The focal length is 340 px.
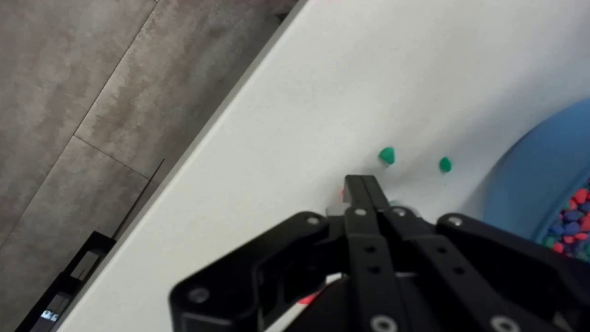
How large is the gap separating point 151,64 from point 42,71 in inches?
11.26

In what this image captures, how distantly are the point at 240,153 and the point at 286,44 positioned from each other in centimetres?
5.7

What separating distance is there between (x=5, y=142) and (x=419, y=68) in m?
1.218

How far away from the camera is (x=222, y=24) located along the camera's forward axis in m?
0.914

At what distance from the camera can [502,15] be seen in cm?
15.5

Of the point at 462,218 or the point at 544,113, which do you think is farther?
the point at 544,113

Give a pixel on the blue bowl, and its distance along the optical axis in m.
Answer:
[518,184], 0.151 m

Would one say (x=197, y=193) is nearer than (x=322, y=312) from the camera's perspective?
No

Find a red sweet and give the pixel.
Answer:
(308, 299)

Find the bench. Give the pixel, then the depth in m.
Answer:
(258, 162), 0.173 m

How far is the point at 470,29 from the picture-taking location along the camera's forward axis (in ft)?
0.514

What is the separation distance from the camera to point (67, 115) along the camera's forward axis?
967 millimetres

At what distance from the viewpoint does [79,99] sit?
95.3cm

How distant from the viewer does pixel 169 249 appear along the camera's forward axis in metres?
0.188

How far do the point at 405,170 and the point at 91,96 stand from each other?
1.020 metres

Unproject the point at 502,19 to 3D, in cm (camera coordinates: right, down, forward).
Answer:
(9.4, -6.8, 15.6)

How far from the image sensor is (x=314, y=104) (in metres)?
0.163

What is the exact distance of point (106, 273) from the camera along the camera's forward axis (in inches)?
7.46

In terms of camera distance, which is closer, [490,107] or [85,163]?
[490,107]

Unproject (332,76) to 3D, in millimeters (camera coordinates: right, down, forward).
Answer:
(17, -43, 159)
